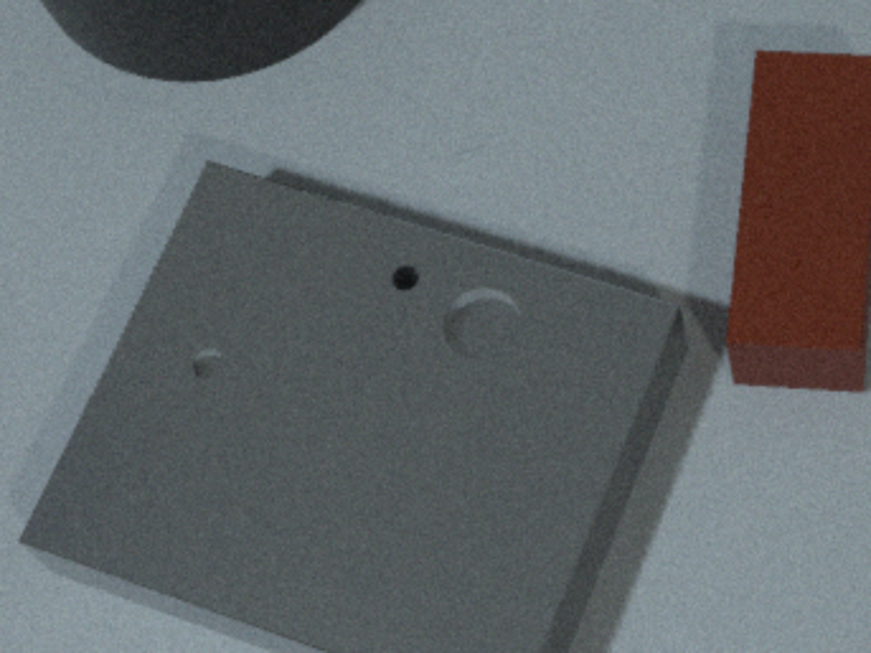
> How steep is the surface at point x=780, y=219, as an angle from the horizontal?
approx. 0 degrees
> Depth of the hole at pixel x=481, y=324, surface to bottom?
approx. 0.6 centimeters
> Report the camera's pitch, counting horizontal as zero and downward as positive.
approx. 64 degrees
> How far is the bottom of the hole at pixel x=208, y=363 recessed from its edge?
approx. 0.4 centimeters
